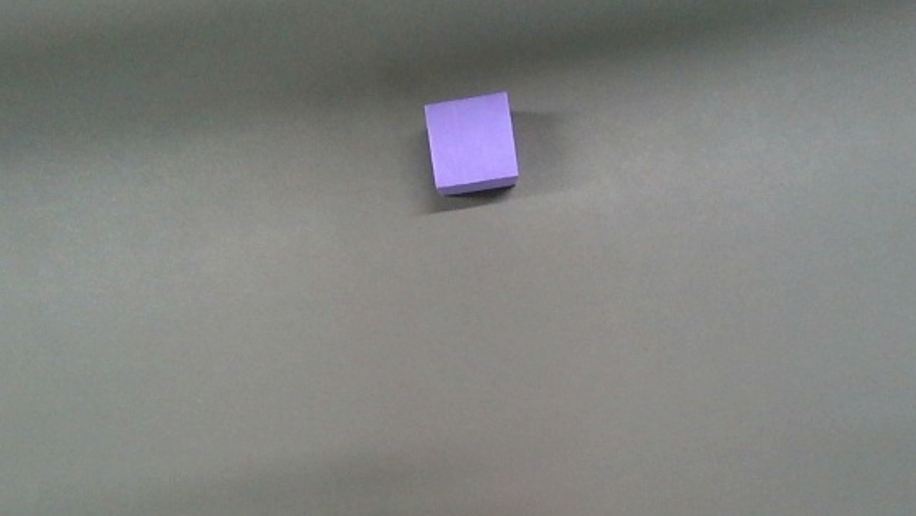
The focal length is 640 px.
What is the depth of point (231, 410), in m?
0.559
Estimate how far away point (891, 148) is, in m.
0.510
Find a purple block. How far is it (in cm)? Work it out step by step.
Location: (472, 130)
Edges: (465, 98), (478, 189)
Apparent span = sqrt((478 - 465)**2 + (189 - 98)**2) = 92 px
True span ~ 6.5 cm
Distance from the camera = focal length * true span / apparent span = 640 * 6.5 / 92 = 45.2 cm
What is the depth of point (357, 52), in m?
0.515
